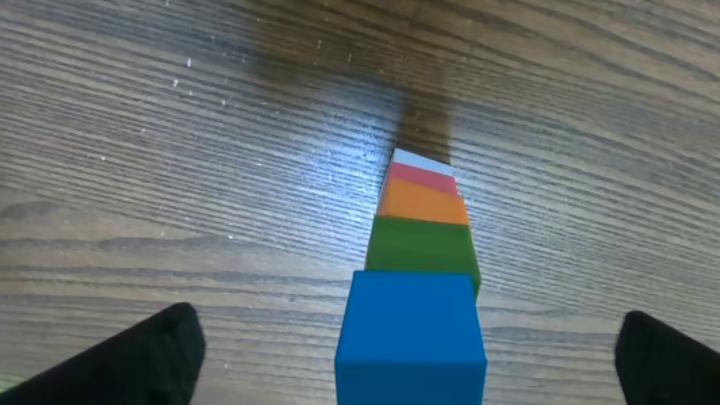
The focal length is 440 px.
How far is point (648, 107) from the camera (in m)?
0.186
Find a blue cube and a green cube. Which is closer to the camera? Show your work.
Blue cube: pixel (409, 340), depth ≈ 8.9 cm
Green cube: pixel (420, 241), depth ≈ 11.5 cm
Comparison: 8.9 < 11.5
Closer: blue cube
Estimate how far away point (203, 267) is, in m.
0.218
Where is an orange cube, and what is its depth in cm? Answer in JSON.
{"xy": [420, 201], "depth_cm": 13.1}
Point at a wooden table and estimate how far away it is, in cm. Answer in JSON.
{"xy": [137, 109], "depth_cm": 18.7}
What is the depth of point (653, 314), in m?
0.229
